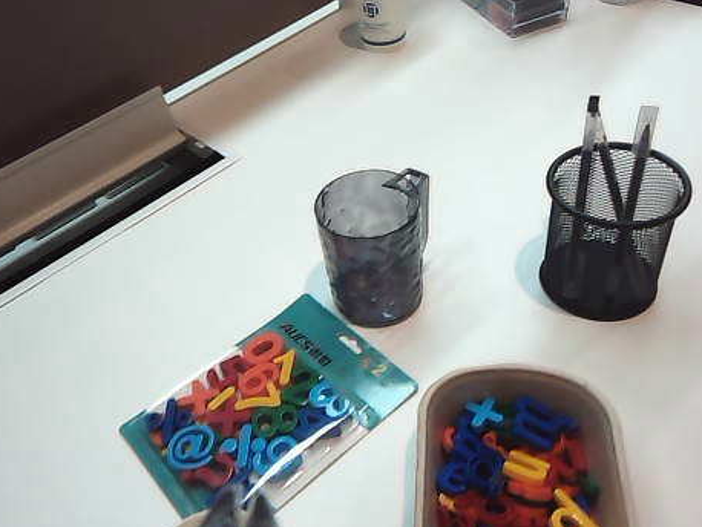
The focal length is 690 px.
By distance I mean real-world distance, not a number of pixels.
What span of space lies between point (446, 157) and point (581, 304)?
22.1cm

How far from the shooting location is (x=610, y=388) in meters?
0.484

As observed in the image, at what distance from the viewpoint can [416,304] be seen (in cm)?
54.3

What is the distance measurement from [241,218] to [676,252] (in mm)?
369

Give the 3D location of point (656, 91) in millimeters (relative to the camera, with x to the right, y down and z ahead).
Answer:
(305, -173, 716)

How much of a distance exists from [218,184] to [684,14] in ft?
1.856

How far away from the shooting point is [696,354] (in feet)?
1.629

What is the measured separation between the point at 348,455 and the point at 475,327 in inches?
5.53

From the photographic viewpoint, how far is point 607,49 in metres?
0.783

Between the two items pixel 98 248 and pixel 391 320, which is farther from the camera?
pixel 98 248

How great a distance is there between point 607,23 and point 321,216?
0.516 meters

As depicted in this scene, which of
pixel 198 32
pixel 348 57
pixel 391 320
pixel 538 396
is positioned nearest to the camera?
pixel 538 396

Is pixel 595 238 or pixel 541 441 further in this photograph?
pixel 595 238

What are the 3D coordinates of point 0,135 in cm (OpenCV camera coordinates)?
(-34.7, -12.7, 67.0)

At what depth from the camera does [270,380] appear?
50.1 cm

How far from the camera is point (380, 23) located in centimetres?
80.7

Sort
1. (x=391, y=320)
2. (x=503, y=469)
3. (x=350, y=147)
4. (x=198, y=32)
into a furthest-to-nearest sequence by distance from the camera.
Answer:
(x=198, y=32) → (x=350, y=147) → (x=391, y=320) → (x=503, y=469)

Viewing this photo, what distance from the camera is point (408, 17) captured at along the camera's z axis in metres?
0.891

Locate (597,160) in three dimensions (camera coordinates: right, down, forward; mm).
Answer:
(176, -75, 511)

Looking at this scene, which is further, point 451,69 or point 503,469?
point 451,69

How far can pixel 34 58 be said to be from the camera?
657 mm

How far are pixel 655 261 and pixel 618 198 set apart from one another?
52 millimetres

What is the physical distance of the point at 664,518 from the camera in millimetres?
421
